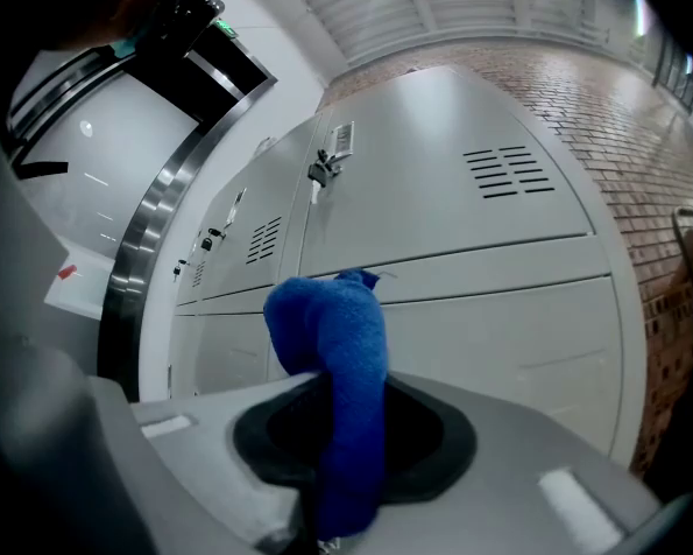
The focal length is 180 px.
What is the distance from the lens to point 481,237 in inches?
4.09

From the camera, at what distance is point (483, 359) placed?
0.08m

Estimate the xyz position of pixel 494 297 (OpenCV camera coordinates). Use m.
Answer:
(0.093, 0.012, 0.089)

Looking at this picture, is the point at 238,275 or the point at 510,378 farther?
the point at 238,275

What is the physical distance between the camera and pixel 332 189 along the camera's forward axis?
0.662 feet

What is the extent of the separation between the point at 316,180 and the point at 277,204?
12.1 cm

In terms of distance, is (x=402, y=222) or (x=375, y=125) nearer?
(x=402, y=222)

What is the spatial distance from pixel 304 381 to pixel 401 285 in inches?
3.53

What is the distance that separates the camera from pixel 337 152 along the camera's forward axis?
0.750 feet

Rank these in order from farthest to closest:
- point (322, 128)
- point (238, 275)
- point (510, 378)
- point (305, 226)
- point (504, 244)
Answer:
point (322, 128) > point (238, 275) > point (305, 226) > point (504, 244) > point (510, 378)

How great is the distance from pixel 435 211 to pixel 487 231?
4.4cm

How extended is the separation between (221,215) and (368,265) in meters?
0.48

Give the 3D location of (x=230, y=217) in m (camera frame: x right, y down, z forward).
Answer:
(-0.276, -0.142, 0.368)

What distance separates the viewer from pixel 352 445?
0.07 meters

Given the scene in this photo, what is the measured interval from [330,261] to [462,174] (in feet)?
0.48

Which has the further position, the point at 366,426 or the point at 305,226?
the point at 305,226

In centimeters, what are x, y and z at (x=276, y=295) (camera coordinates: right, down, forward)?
(-4.8, 1.2, 11.7)

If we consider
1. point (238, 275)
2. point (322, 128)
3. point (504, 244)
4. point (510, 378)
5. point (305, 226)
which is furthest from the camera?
point (322, 128)

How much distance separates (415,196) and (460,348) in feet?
0.42

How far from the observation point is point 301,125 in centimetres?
37.0

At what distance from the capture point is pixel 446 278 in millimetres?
109

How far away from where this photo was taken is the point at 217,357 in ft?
0.74

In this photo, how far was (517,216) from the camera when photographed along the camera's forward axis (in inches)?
3.64
